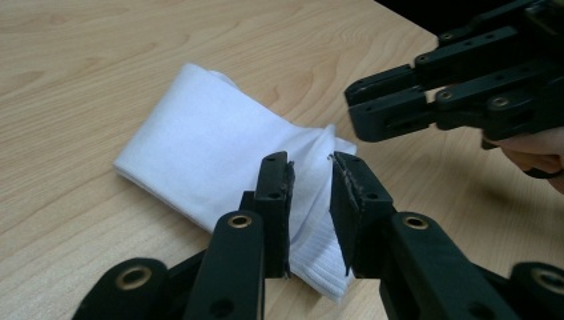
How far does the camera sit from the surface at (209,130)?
Around 0.16 m.
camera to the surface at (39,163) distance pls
Close to 0.15 m.
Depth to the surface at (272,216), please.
Roughly 0.08 m from the viewpoint.
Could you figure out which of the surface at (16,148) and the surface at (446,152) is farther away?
The surface at (446,152) is farther.
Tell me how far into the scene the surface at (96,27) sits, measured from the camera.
I'd say 0.24 m.
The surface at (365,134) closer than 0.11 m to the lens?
Nope.
